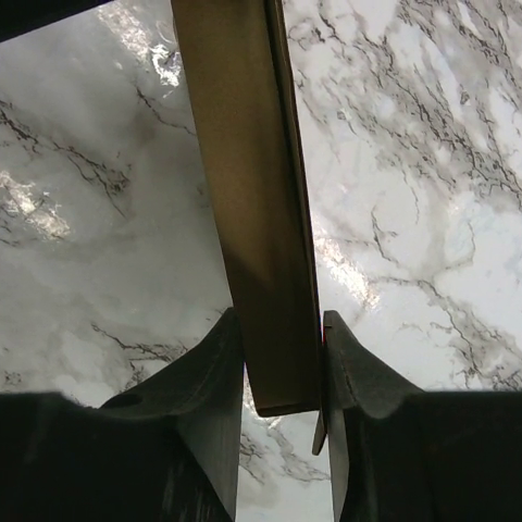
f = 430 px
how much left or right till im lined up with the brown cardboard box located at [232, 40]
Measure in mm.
left: 12 millimetres
